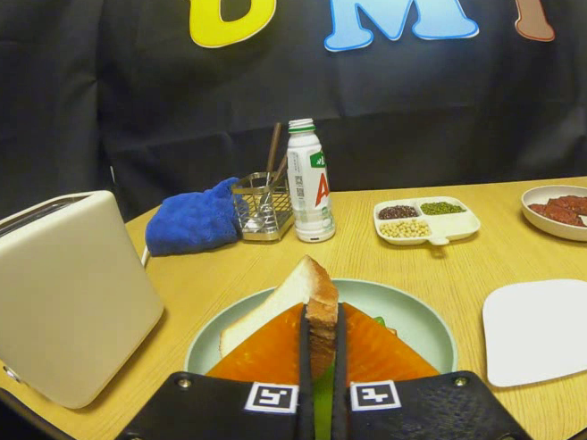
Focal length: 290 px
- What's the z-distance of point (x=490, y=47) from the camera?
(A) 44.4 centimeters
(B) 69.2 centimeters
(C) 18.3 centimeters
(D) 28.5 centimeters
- (A)
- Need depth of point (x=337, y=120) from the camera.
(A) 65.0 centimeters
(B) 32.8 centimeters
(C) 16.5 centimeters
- (A)
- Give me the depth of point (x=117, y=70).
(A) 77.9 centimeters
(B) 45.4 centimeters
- (A)
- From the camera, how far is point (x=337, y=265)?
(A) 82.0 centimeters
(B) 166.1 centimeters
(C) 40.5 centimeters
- (C)
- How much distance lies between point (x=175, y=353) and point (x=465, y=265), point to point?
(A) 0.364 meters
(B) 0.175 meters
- (A)
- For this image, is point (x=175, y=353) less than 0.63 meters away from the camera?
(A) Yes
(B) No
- (A)
